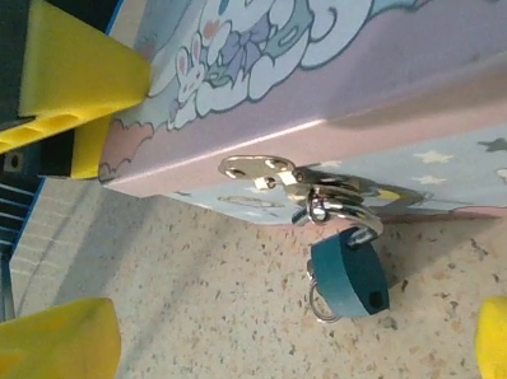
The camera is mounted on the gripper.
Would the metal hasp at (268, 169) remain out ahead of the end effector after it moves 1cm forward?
Yep.
